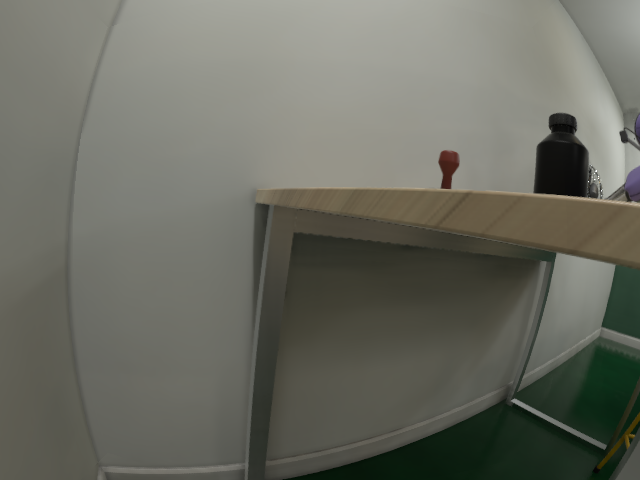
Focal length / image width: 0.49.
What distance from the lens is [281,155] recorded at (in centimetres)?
68.2

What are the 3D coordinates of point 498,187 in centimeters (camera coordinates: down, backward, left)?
(-20.1, -105.9, -68.2)

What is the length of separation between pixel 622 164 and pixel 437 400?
11.468 feet

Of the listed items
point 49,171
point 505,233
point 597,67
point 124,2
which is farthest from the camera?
point 597,67

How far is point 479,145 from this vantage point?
3.210 feet

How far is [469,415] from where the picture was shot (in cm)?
123.1

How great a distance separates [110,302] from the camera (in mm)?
557

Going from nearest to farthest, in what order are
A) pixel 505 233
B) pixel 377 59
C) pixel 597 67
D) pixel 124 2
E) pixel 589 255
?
pixel 589 255
pixel 505 233
pixel 124 2
pixel 377 59
pixel 597 67

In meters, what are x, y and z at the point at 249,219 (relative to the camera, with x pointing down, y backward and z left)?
(-0.045, -0.672, 0.153)

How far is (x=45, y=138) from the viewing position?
32.8cm

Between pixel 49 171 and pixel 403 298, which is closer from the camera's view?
pixel 49 171

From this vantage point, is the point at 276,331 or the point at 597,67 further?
the point at 597,67

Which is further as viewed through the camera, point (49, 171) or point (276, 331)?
point (276, 331)

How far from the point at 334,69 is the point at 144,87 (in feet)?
1.475

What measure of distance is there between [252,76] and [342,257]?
486 mm

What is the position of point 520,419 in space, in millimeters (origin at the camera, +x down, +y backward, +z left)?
(909, -1184, -1015)

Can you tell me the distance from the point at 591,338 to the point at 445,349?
2754 mm

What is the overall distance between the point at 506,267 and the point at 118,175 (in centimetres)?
136.7

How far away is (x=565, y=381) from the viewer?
1.552 meters

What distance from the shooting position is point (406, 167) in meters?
0.841

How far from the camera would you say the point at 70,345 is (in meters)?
0.508

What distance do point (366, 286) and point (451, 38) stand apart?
885 millimetres

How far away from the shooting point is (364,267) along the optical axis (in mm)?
825
